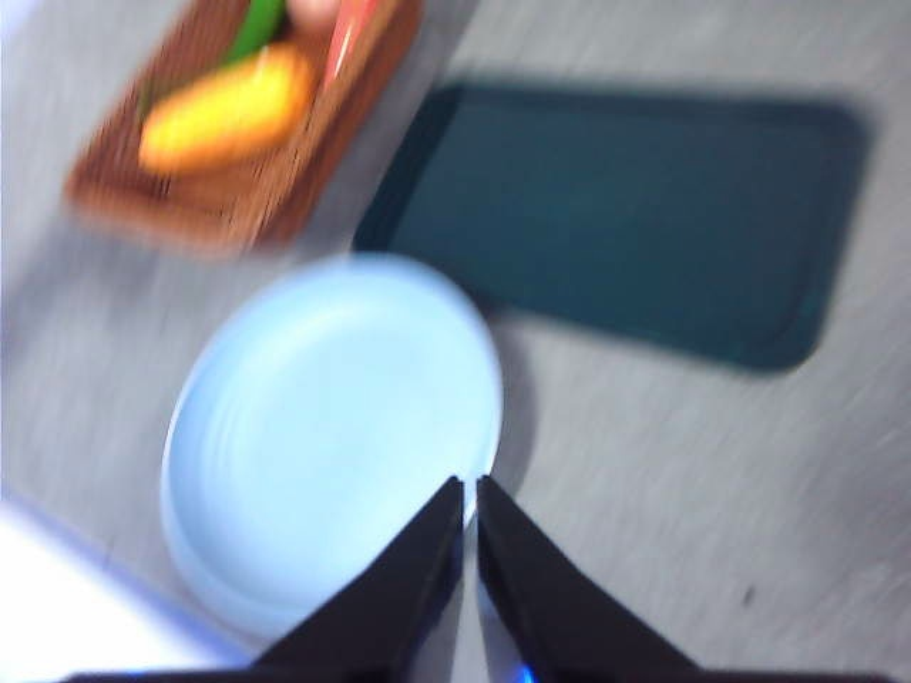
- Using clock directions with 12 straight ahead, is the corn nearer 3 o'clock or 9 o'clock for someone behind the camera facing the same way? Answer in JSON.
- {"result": "9 o'clock"}
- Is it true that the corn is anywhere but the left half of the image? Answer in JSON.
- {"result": "no"}
